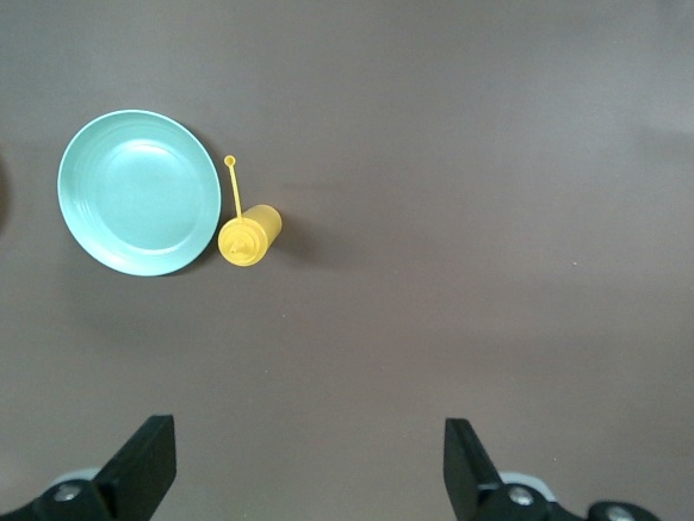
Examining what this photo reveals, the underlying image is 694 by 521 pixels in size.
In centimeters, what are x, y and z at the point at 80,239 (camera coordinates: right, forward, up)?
(-32.8, 56.2, 2.6)

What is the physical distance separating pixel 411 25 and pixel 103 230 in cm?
45.2

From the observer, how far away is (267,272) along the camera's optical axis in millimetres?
596

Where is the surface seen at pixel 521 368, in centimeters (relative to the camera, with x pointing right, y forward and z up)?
(23.5, 62.0, -14.6)

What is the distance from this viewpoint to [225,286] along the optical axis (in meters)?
0.600

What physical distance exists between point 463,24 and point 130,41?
392 mm

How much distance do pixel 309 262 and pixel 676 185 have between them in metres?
0.468

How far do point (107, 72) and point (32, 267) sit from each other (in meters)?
0.272

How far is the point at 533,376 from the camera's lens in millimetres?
622

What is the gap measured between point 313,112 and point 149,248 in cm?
26.7

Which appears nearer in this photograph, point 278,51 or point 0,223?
point 278,51

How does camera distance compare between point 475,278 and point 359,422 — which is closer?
point 475,278

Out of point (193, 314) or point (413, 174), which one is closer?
point (413, 174)

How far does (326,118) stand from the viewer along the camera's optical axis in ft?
1.826

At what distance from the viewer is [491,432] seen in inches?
25.16

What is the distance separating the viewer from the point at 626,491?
656mm

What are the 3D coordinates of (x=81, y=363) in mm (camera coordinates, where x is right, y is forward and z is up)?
(-363, 624, -140)

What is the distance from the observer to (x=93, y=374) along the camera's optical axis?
24.71 inches

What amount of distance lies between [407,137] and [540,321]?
29.6cm

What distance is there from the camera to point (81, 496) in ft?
0.342

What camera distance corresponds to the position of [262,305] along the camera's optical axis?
605mm
